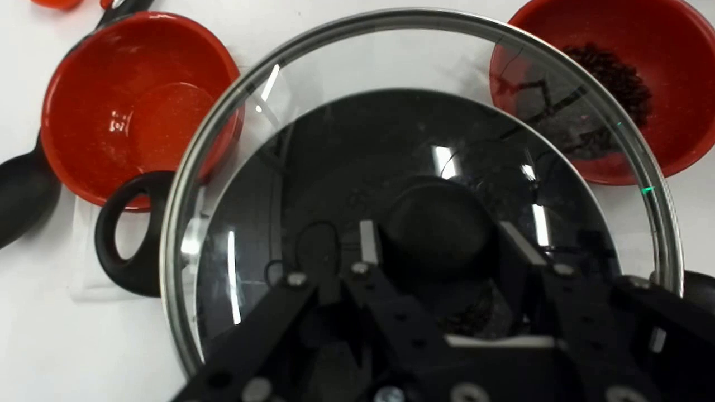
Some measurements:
- the lid @ x=413, y=147 depth estimate: 22.2 cm
- how much farther pixel x=87, y=272 is than pixel x=387, y=305: 27.6 cm
- direct distance the lid @ x=413, y=147–pixel x=87, y=272: 33.2 cm
- Distance (pixel x=675, y=319, pixel x=411, y=81): 17.3 cm
- measured depth of pixel x=520, y=221: 21.4 cm
- more distant: pixel x=675, y=319 or pixel x=411, y=81: Pixel x=411, y=81
